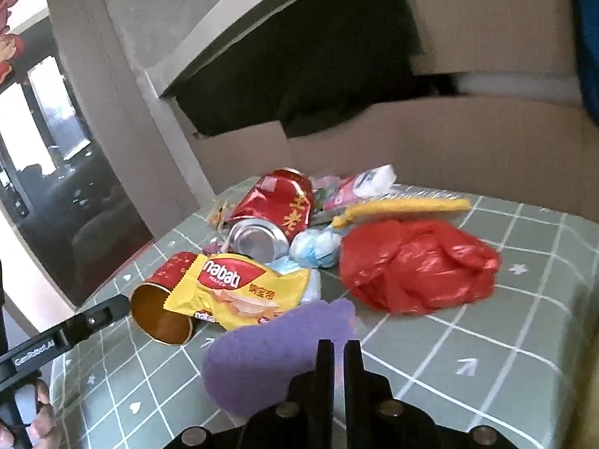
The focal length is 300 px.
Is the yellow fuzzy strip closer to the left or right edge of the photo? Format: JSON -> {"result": "right"}
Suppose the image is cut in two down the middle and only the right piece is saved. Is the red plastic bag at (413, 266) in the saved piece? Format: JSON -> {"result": "yes"}
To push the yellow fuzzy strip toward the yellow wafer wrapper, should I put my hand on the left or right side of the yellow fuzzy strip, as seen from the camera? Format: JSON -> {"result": "right"}
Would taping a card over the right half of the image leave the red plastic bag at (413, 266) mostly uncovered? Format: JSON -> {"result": "no"}
